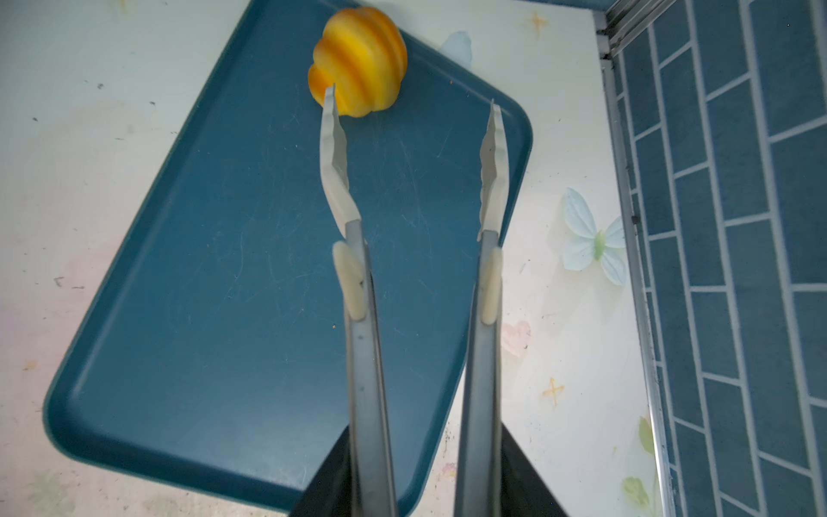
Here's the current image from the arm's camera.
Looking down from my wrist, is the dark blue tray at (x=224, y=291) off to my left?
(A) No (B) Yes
(B)
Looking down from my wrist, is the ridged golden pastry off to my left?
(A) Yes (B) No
(A)
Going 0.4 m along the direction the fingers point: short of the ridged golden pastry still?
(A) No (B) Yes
(A)
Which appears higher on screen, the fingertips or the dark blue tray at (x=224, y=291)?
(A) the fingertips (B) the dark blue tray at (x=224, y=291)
(B)
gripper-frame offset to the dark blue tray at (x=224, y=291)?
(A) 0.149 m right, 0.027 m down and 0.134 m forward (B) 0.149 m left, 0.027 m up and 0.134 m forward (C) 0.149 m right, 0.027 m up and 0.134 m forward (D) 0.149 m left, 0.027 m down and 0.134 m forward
(D)
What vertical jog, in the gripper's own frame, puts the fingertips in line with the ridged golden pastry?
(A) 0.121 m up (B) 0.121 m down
(A)
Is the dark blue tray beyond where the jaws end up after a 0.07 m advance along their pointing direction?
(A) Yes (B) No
(A)
